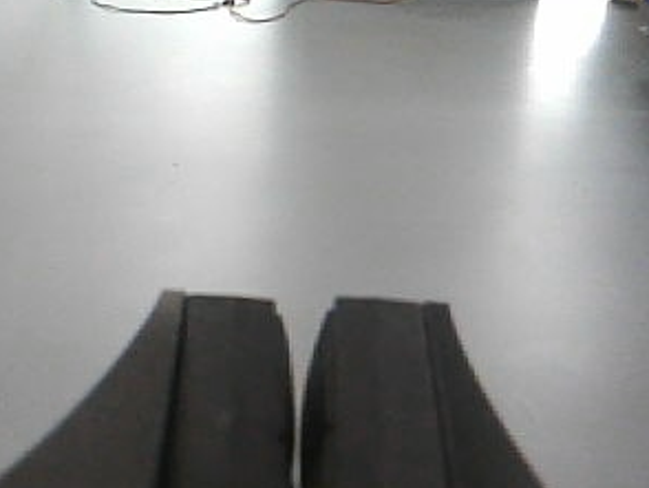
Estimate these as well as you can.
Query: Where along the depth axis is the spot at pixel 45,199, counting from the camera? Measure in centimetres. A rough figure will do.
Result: Maybe 232 cm.
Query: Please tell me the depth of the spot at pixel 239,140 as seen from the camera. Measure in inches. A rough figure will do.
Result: Around 107 in.
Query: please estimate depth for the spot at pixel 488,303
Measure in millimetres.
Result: 2044 mm from the camera.
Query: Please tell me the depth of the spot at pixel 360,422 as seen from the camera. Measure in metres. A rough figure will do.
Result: The camera is 0.10 m from the spot at pixel 360,422.
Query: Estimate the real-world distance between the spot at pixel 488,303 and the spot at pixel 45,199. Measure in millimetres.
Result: roughly 962 mm
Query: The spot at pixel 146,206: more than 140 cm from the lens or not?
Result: Yep.
